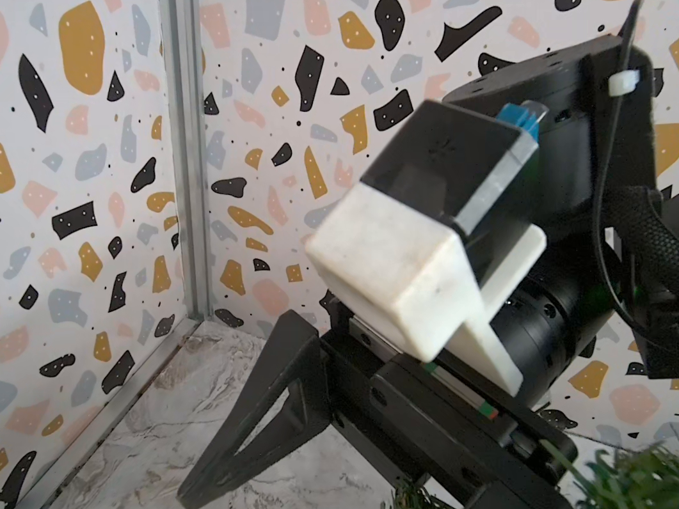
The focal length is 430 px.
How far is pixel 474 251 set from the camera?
0.09 m

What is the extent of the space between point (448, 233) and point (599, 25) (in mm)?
443

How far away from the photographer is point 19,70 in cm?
33.0

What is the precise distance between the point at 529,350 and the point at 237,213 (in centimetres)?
49.1

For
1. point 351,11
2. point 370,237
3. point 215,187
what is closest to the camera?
point 370,237

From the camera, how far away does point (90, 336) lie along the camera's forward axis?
44.6 centimetres

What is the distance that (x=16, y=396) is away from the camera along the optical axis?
36.1 cm

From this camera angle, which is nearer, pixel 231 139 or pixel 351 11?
pixel 351 11

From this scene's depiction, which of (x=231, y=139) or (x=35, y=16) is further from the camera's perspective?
(x=231, y=139)

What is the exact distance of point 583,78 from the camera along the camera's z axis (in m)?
0.15

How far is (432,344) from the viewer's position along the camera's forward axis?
0.09m

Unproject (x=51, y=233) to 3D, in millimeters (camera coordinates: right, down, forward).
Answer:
(-259, -17, 377)

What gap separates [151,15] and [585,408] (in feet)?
2.22

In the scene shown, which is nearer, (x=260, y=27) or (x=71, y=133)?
(x=71, y=133)

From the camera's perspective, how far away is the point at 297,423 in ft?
0.60

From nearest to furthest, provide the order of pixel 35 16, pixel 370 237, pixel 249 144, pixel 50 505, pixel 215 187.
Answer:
pixel 370 237 → pixel 35 16 → pixel 50 505 → pixel 249 144 → pixel 215 187

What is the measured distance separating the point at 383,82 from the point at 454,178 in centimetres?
42.6

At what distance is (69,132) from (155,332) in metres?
0.28

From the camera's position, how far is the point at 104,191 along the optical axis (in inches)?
17.15

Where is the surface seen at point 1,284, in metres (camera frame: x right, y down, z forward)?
(-0.277, 0.023, 0.335)

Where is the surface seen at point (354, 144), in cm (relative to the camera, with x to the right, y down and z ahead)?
(1.5, -11.5, 52.1)

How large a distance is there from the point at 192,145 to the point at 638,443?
0.69 meters

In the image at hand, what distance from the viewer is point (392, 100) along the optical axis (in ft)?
1.62
